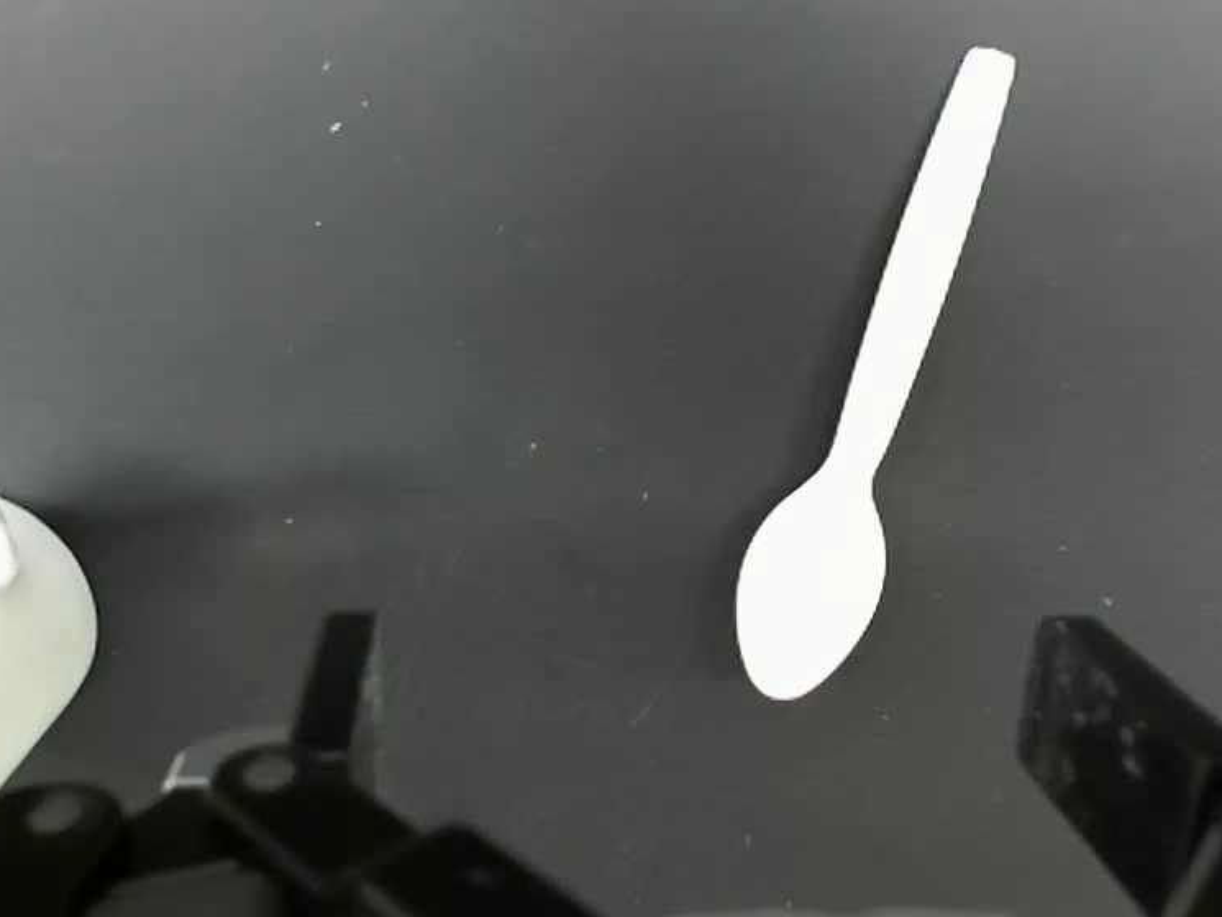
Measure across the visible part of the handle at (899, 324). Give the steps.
Physical size ≈ 9.2 cm
Edge pixels: (850, 474), (992, 49)
Apparent size = √((992 - 850)² + (474 - 49)²) = 448 px
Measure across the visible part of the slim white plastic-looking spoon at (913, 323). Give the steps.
Physical size ≈ 14.3 cm
Edge pixels: (766, 693), (1013, 74)
Apparent size = √((1013 - 766)² + (693 - 74)²) = 666 px
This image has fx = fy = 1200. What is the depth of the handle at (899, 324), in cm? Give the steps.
Depth = focal length × physical size / apparent size = 1200 × 9.2 / 448 = 24.6 cm
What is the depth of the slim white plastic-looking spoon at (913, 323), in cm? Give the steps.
Depth = focal length × physical size / apparent size = 1200 × 14.3 / 666 = 25.8 cm
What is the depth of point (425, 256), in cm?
27.7
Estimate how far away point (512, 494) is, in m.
0.29
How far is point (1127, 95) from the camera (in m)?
0.24
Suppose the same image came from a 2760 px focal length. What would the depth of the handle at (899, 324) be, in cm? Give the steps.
Depth = focal length × physical size / apparent size = 2760 × 9.2 / 448 = 56.7 cm
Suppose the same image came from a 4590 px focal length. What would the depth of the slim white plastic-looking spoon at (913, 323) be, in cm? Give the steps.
Depth = focal length × physical size / apparent size = 4590 × 14.3 / 666 = 98.6 cm
